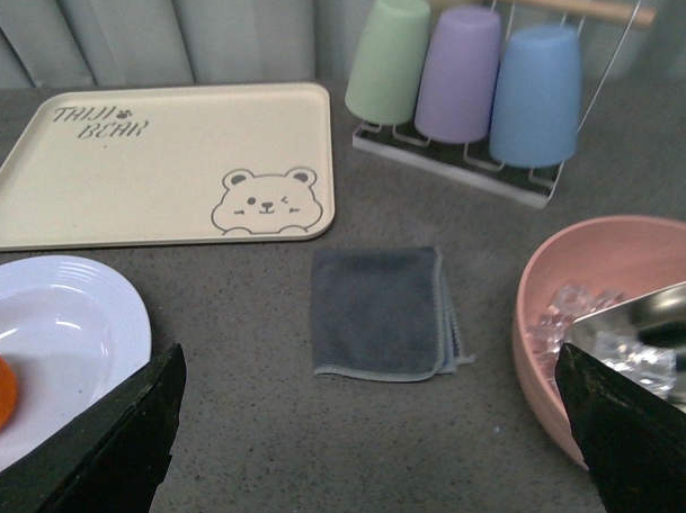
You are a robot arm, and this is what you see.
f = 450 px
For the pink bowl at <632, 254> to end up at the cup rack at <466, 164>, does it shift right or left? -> left
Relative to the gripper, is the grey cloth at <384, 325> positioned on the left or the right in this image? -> right
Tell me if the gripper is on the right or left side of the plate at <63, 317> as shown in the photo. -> right
